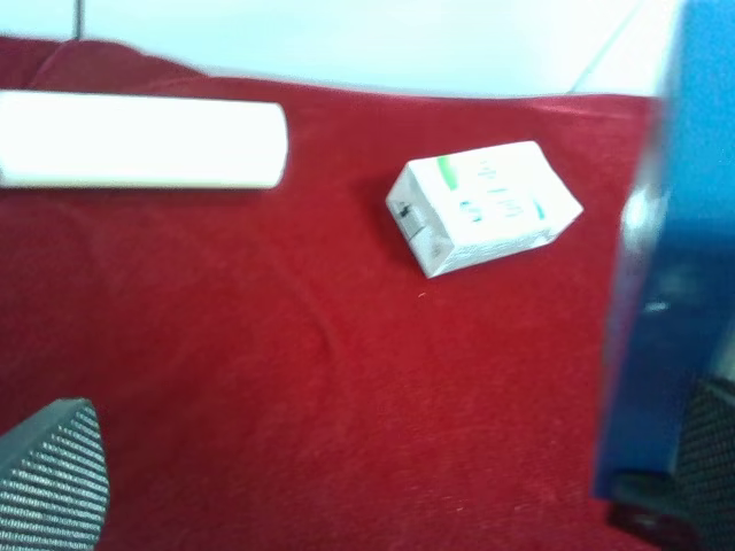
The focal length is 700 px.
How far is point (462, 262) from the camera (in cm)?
44.4
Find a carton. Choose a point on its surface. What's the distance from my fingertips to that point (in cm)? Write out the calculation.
Where the fingertips would meet: at (392, 439), depth ≈ 12.0 cm
Carton: at (482, 207), depth ≈ 43.7 cm
Forward = object depth − fingertip depth = 43.7 − 12.0 = 31.7 cm
Right of the fingertips ≈ 6.6 cm
Down from the fingertips ≈ -7.2 cm
Distance = √(forward² + right² + down²) = √(31.7² + 6.6² + (-7.2)²) = 33.2 cm
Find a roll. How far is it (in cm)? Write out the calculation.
Pixel: (137, 140)
Opposite edges: (143, 187), (144, 96)
Apparent size = √((144 − 143)² + (187 − 96)²) = 91 px
True size ≈ 4.9 cm
Depth = focal length × true size ÷ apparent size = 700 × 4.9 ÷ 91 = 37.7 cm
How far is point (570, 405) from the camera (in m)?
0.429
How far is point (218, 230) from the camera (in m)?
0.405
